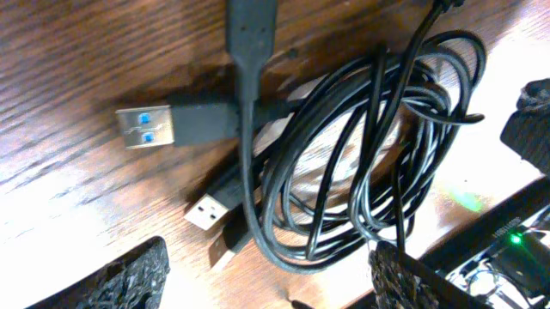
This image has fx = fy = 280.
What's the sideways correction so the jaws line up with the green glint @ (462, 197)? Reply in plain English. I'd say 18.1 cm right.
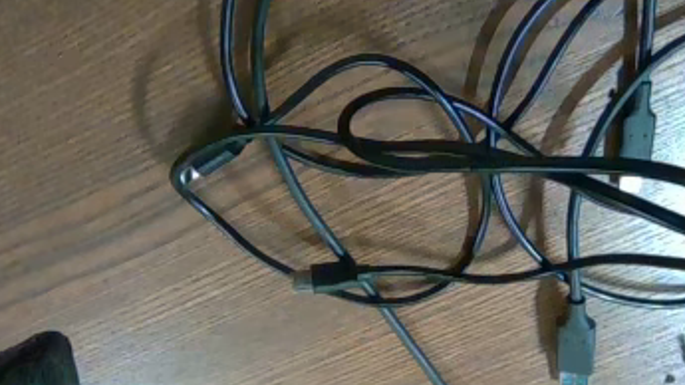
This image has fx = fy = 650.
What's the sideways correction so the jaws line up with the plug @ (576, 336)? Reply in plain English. I'd say 6.9 cm right.
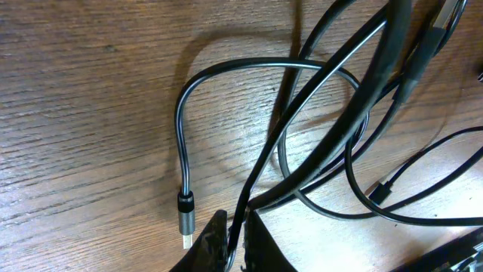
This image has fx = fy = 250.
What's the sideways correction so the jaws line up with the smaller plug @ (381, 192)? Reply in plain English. I'd say 11.7 cm right.
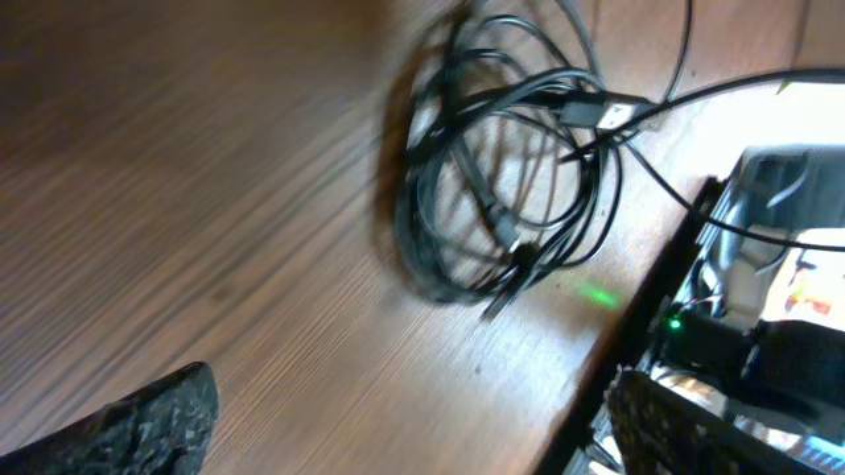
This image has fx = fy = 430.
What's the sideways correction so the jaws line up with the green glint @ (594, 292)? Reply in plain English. I'd say 13.8 cm right.
